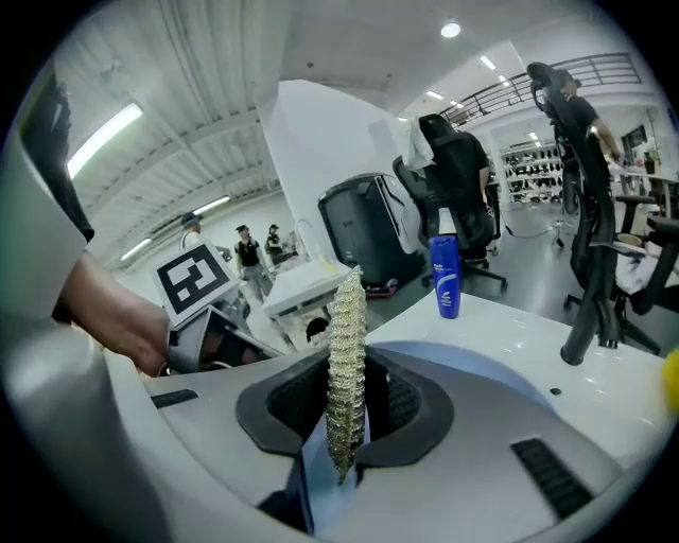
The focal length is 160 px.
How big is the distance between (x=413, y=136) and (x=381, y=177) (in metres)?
0.63

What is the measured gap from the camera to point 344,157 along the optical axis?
1.64 m

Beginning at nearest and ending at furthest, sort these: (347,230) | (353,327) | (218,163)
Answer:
(353,327), (347,230), (218,163)

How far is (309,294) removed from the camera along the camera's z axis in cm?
75.1

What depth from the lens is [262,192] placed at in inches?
139.33

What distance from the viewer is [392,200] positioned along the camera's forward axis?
1300 mm

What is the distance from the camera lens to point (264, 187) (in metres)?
3.54

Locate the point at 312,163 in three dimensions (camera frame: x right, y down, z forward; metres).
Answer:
(-0.365, -1.121, 1.479)

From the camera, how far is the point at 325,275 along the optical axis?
0.84 m

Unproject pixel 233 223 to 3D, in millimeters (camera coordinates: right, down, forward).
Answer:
(-2761, -1158, 3346)

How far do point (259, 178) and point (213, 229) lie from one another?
1650 mm

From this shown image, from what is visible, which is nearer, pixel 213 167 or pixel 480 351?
pixel 480 351

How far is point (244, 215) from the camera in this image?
3.43m

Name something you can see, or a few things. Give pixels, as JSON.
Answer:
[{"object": "scrubber", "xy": [347, 350]}]

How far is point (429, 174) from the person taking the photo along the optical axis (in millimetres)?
762

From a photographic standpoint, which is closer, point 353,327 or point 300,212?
point 353,327

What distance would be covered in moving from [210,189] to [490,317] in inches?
166.77

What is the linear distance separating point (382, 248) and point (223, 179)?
357.8cm
